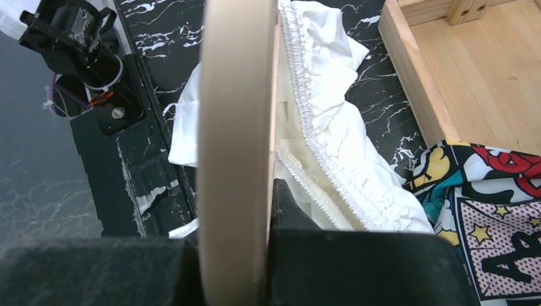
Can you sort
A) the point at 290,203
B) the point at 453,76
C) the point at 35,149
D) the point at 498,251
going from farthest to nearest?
the point at 35,149, the point at 453,76, the point at 498,251, the point at 290,203

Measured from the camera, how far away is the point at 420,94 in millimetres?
368

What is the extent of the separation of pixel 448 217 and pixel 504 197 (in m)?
0.057

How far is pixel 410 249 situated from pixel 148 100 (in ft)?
1.606

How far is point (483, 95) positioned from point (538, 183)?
5.67 inches

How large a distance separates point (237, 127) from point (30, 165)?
1.820 feet

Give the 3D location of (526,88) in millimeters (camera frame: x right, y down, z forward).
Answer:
(331, -83, 385)

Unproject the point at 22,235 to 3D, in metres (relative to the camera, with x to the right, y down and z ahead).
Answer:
(-0.337, 0.112, 0.433)

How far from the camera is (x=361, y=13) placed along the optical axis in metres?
0.467

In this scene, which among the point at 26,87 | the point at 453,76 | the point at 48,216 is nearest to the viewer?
the point at 453,76

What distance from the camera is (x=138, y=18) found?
1.741ft

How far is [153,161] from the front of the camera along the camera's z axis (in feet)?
1.446

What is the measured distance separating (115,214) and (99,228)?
0.026m

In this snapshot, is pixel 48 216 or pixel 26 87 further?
pixel 26 87

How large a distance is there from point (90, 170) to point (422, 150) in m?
0.453

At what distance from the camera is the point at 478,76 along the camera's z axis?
1.312ft

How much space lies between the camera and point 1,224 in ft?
1.454

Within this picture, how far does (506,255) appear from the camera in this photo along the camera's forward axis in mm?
286

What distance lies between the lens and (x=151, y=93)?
0.475 metres

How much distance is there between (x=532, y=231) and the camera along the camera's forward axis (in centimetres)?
28.0

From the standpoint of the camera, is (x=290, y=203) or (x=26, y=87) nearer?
(x=290, y=203)

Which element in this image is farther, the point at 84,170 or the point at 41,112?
the point at 41,112

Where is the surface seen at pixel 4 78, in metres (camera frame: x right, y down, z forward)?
(-0.448, -0.126, 0.534)
